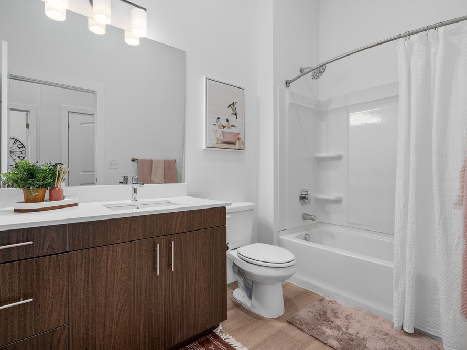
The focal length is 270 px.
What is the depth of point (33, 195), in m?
1.299
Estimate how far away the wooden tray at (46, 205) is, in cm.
127.1
